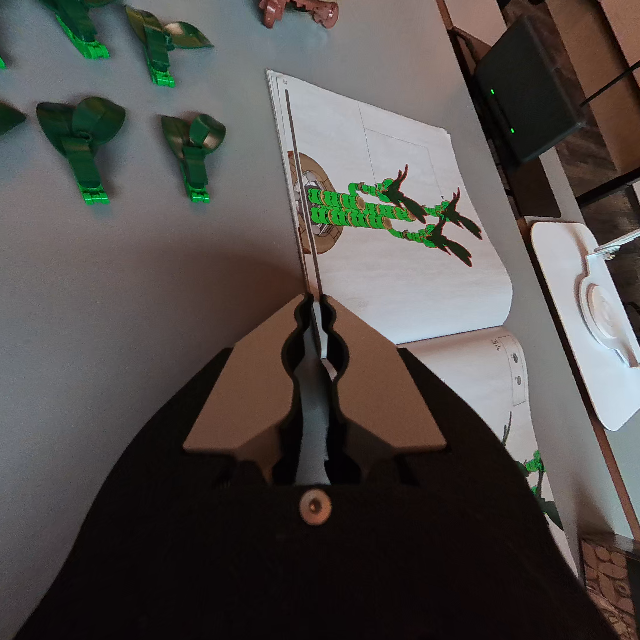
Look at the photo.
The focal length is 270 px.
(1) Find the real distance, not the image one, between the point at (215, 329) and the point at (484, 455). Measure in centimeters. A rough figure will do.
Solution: 11
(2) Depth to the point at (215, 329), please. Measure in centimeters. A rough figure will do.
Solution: 13
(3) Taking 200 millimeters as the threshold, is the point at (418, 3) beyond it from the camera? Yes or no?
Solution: Yes.
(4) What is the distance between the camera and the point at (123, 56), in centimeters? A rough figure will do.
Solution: 14
